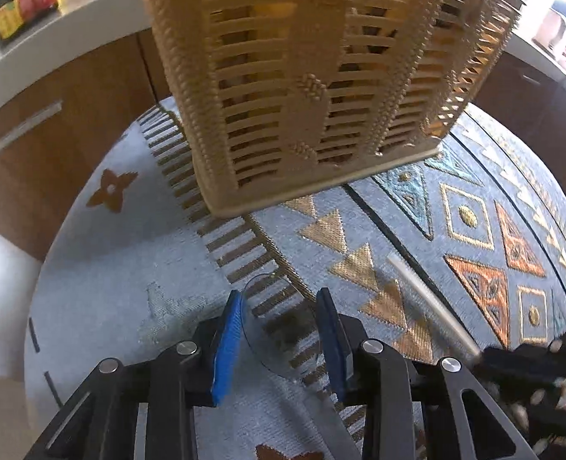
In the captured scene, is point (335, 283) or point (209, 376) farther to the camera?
point (335, 283)

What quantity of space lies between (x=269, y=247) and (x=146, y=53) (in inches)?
9.10

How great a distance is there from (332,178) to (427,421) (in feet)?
0.445

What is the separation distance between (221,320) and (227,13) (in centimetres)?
10.6

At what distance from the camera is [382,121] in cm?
11.9

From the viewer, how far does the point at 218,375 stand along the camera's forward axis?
7.3cm

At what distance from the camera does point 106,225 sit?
143 millimetres

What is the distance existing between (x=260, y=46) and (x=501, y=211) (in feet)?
0.697

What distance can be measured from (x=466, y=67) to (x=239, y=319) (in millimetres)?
175

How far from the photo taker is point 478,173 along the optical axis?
0.578ft

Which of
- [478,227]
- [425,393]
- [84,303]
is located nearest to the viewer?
[425,393]

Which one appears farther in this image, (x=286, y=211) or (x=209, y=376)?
(x=286, y=211)

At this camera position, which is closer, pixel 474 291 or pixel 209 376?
pixel 209 376

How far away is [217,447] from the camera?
95 mm

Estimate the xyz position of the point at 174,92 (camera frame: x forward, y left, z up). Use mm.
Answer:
(76, 37, 47)

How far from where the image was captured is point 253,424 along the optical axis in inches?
4.00

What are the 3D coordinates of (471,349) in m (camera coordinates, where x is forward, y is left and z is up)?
(0.117, -0.114, -0.072)

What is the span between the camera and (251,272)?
0.135 meters

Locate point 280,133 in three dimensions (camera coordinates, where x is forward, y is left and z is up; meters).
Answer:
(0.108, 0.001, 0.041)

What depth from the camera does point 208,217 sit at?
148 millimetres

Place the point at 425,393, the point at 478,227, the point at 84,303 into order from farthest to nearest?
the point at 478,227 → the point at 84,303 → the point at 425,393

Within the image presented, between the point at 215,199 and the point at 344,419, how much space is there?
13.3 cm

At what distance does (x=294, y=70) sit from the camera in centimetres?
7.9
